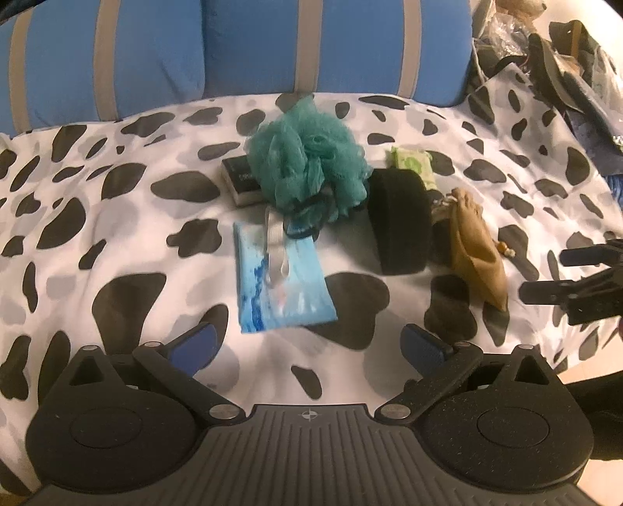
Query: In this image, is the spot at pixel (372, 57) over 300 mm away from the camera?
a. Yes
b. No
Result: a.
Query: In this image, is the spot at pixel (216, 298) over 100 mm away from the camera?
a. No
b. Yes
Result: b.
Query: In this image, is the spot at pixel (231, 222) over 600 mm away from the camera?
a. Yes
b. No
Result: b.
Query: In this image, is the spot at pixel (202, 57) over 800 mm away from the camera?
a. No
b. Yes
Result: a.
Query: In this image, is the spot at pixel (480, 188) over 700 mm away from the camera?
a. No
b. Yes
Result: a.
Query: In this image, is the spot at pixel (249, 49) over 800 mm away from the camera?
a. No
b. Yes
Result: a.
